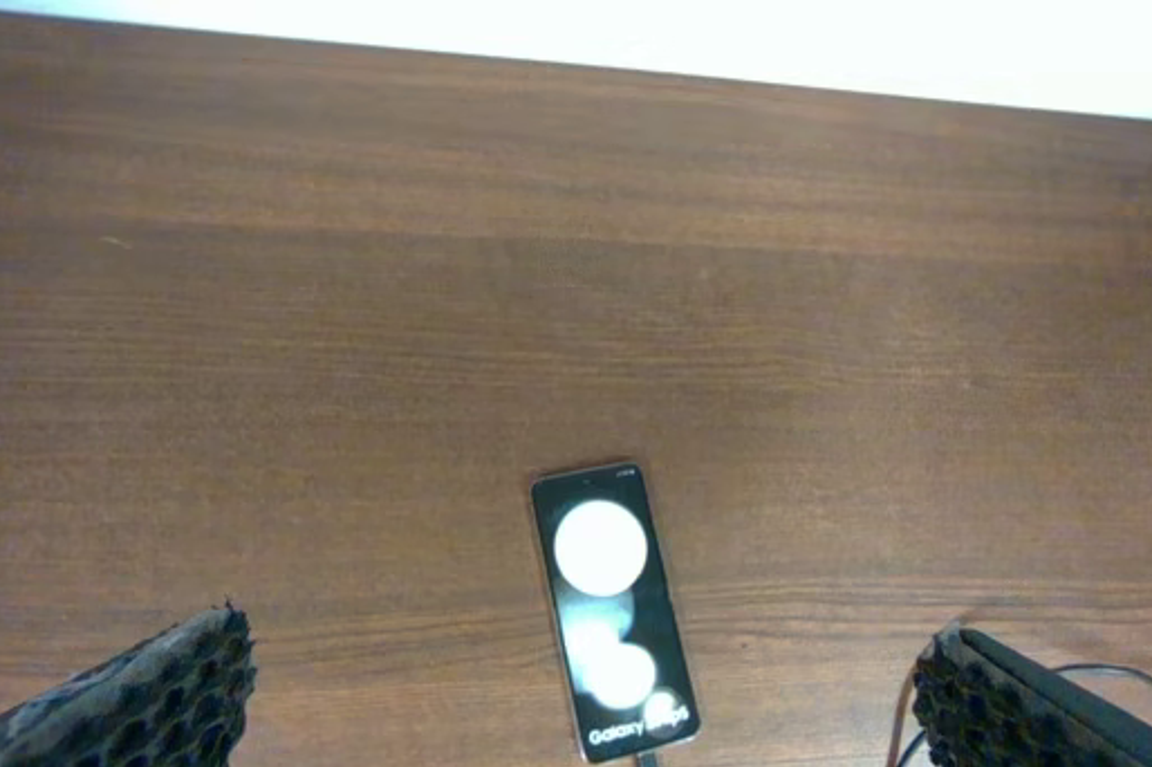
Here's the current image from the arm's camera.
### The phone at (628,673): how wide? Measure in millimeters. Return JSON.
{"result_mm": 69}

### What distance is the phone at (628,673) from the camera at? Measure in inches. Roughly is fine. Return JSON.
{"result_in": 17}

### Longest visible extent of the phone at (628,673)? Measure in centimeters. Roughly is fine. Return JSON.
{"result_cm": 17}

